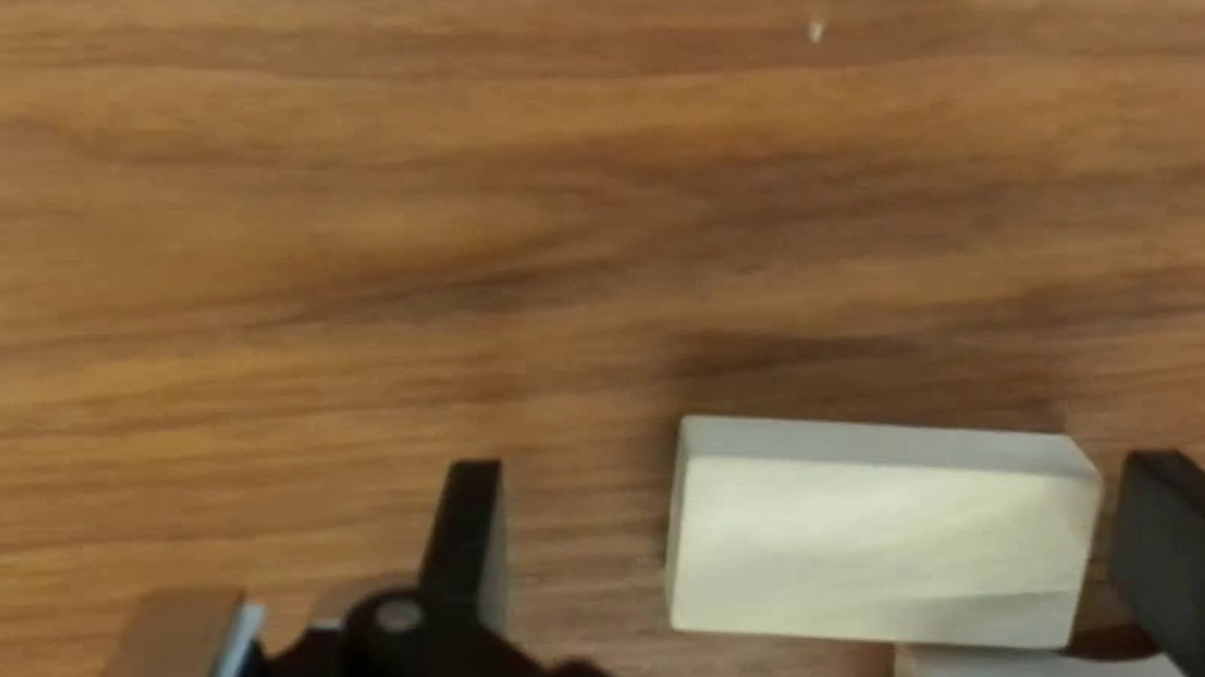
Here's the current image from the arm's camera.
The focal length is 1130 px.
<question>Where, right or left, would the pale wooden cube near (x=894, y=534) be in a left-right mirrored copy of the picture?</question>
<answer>left</answer>
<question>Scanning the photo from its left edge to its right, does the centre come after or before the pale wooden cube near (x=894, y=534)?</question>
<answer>before</answer>
